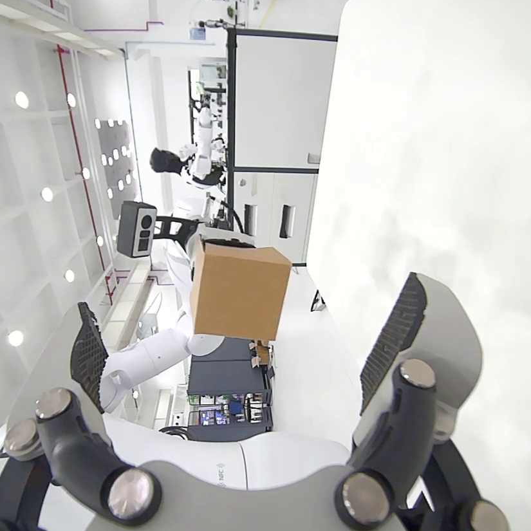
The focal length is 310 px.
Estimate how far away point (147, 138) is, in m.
6.39
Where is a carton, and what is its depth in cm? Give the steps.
Location: (239, 291)
Endpoints: (192, 285), (285, 296)
Size in pixels = √((285 - 192)² + (296 - 285)²) = 94 px
Actual size ≈ 8.7 cm
Depth = focal length × actual size / size in pixels = 310 × 8.7 / 94 = 28.7 cm
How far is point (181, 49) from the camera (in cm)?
562.3
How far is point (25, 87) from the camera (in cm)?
480.1
